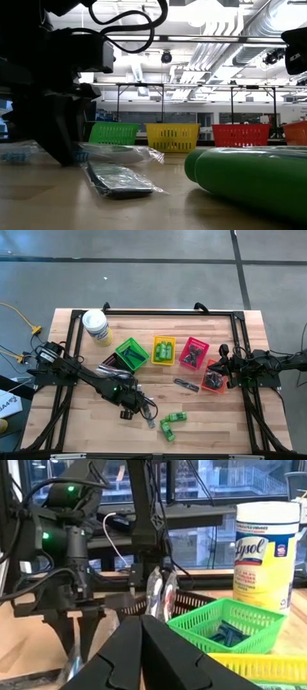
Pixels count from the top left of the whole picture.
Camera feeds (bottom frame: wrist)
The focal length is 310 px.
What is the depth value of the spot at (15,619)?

0.623 m

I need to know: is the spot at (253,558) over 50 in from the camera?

no

